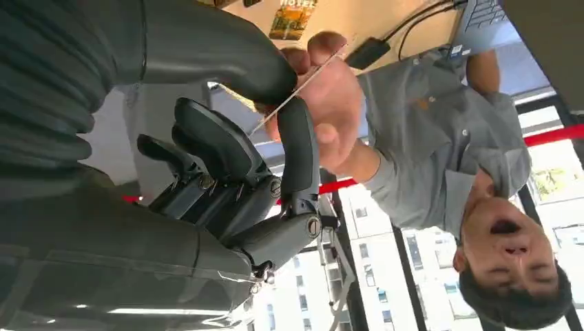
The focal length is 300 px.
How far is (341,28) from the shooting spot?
482mm

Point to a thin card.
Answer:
(304, 84)
